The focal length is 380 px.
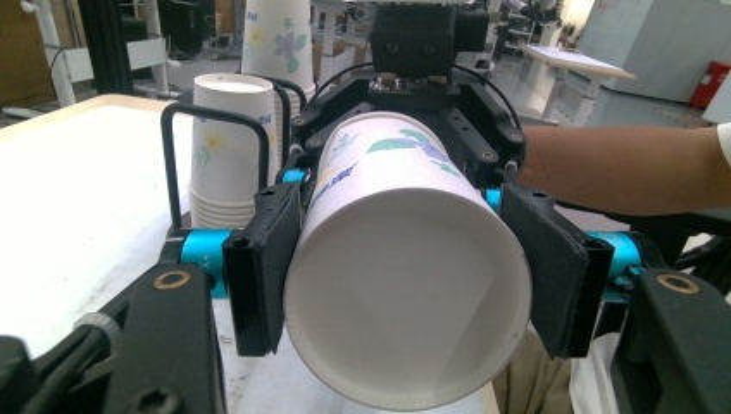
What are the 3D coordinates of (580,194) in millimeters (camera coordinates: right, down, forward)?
(186, -11, 323)

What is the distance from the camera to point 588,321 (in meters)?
0.076

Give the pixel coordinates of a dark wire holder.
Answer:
[173,173]

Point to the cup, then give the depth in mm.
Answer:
(406, 285), 80 mm

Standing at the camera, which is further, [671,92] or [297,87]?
[671,92]

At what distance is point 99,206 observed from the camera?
0.342 meters

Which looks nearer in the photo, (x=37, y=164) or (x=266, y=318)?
(x=266, y=318)

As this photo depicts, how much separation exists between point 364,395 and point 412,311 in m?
0.023

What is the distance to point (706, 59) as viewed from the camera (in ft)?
11.252

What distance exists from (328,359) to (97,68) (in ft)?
4.980

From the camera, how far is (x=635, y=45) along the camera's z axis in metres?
3.519

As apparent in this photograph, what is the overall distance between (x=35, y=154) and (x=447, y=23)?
0.464 metres

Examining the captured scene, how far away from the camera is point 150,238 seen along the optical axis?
0.313 meters

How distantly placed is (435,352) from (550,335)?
25 millimetres

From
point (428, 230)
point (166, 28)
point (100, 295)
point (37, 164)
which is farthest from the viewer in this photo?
point (166, 28)

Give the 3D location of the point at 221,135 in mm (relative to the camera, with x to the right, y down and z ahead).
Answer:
(-97, -48, 251)

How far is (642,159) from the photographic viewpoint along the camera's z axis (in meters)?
0.309

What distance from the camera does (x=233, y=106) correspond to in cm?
24.5

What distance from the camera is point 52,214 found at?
12.65 inches
